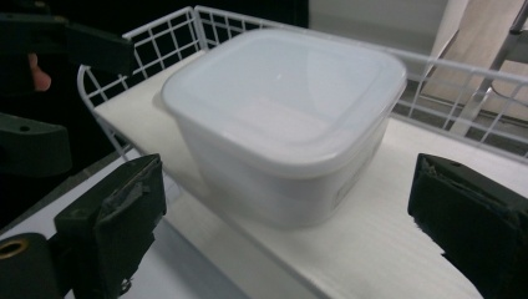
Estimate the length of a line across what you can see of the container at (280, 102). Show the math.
Physical size: about 13.1 cm
Edge pixels: (234, 201), (306, 34)
Size in the image = sqrt((306 - 234)^2 + (201 - 34)^2) = 182 px
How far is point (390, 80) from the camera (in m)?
0.152
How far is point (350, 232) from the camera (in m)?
0.154
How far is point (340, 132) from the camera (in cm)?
12.7
